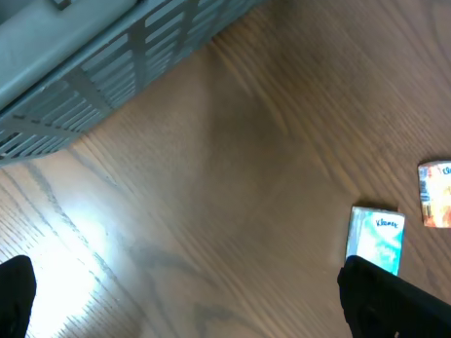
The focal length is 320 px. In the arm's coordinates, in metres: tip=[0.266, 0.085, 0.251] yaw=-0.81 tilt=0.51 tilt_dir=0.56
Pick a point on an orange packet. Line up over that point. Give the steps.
Orange packet: pixel (447, 176)
Going straight down, the gripper lands at: (157, 203)
Offset right in the picture ~ 0.326 m
Offset up in the picture ~ 0.033 m
Picture right, in the arm's axes = (cos(yaw), sin(yaw)) = (cos(-0.81), sin(-0.81)) = (0.689, -0.724)
Picture up, in the arm's axes = (-sin(yaw), cos(yaw)) = (0.724, 0.689)
Move = offset right * picture right + offset up * picture up = 0.326 * (0.689, -0.724) + 0.033 * (0.724, 0.689) = (0.249, -0.213) m
Goal = tip + move = (0.266, 0.085) + (0.249, -0.213) = (0.515, -0.128) m
Length of the move = sqrt(0.249**2 + (-0.213)**2) = 0.328 m
Lined up to begin with (within 0.02 m)? 0.328 >= 0.02, so no
